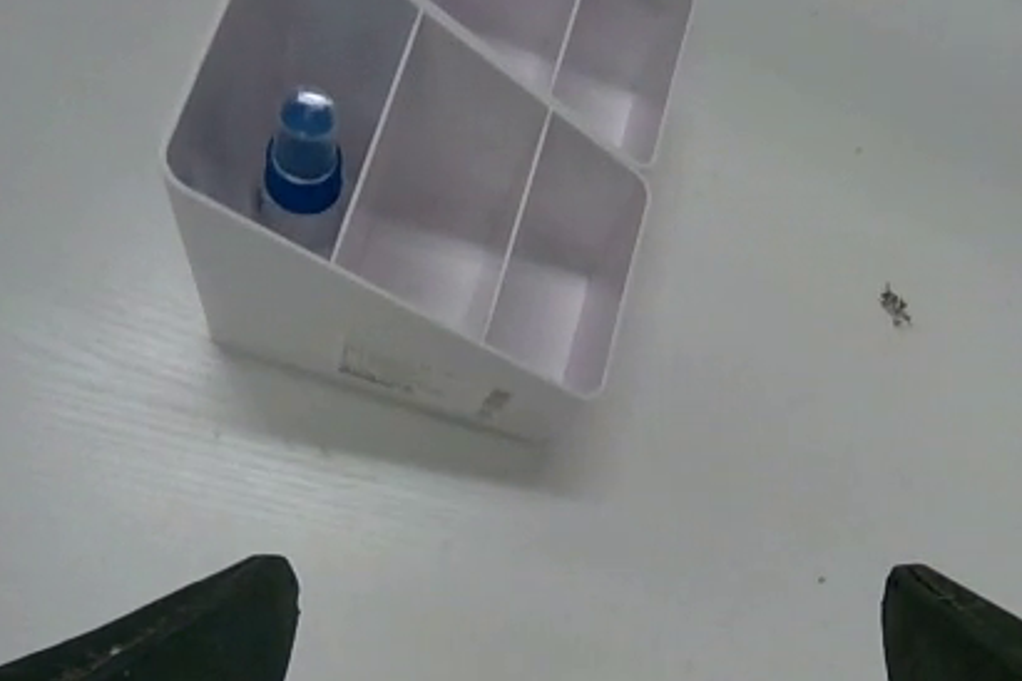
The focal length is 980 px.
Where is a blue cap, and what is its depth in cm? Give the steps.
Position in the image: (299, 155)
Opposite edges: (267, 151), (339, 151)
Size in pixels = 339 - 267 = 72 px
True size ~ 2.0 cm
Distance from the camera = focal length * true size / size in pixels = 980 * 2.0 / 72 = 27.2 cm
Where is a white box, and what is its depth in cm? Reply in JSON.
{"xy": [426, 53], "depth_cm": 32.7}
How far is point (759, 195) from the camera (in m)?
0.468
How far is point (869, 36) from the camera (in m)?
0.513
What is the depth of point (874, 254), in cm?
48.2
